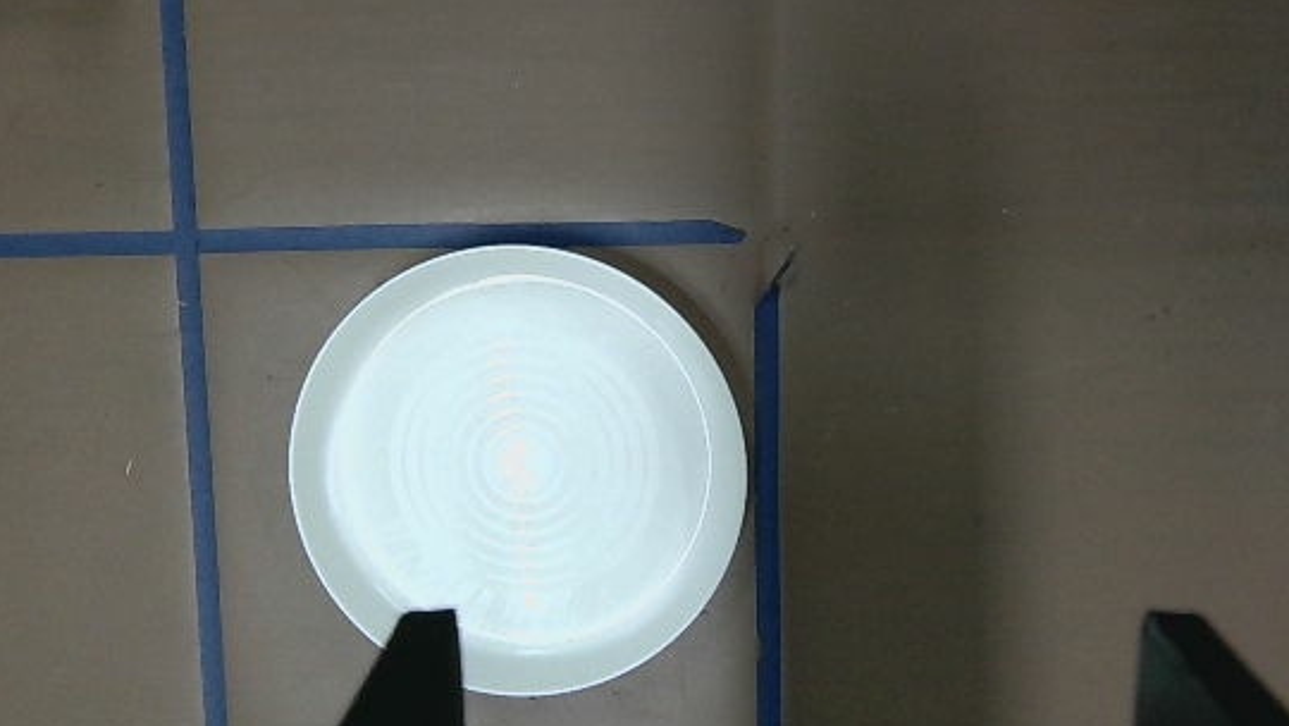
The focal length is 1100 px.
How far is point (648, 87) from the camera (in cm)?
44.1
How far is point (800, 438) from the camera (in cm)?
45.3
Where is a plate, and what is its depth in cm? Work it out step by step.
Pixel: (521, 447)
Edge pixels: (313, 364), (723, 569)
Apparent size = sqrt((723 - 313)^2 + (569 - 364)^2) = 458 px
True size ≈ 18.6 cm
Depth = focal length * true size / apparent size = 1100 * 18.6 / 458 = 44.7 cm
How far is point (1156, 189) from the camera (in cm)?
43.6
